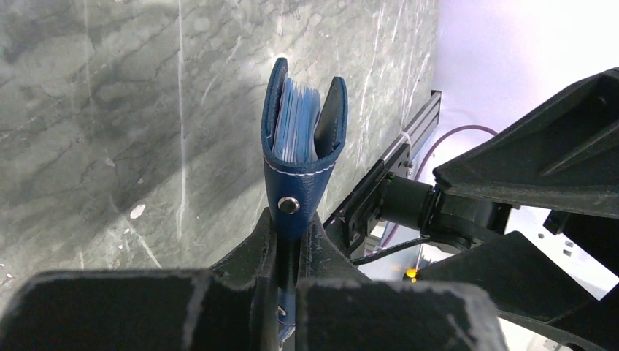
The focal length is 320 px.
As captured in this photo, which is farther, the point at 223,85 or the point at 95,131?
the point at 223,85

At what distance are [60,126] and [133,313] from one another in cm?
12.2

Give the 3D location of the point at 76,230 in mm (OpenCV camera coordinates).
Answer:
(-99, 23, 133)

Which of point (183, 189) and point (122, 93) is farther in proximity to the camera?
point (183, 189)

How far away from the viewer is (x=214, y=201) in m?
0.195

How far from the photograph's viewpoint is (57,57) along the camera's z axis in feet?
0.372

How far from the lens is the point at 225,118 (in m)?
0.185

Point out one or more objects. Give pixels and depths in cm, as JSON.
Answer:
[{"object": "card holder", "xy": [301, 139], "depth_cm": 10.4}]

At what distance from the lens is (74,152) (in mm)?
125

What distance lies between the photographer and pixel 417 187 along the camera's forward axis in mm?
399

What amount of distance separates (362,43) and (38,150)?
26.8 cm

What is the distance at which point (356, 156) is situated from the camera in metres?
0.354

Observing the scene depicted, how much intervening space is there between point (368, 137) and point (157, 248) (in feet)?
0.872

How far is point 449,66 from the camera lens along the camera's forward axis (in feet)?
1.867

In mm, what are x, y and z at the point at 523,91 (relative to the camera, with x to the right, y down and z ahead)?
(358, -144, 522)

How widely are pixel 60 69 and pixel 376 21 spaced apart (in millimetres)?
280

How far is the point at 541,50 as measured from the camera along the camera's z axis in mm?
478

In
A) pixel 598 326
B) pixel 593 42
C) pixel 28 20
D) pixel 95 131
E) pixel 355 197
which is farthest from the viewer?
pixel 593 42
